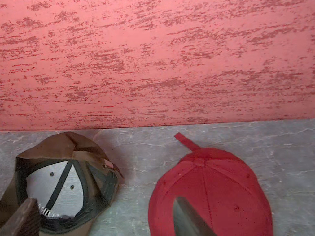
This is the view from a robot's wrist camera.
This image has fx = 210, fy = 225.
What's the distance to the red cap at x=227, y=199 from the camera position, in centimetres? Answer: The camera is 32cm from the red cap at x=227, y=199.
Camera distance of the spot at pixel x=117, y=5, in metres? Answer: That's 0.38m.
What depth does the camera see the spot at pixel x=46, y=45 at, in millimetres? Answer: I'd estimate 433mm.
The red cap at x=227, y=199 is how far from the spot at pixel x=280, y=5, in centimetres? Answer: 30cm or so.
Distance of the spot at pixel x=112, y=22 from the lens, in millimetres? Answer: 399mm or so.
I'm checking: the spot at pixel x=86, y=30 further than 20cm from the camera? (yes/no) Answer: yes
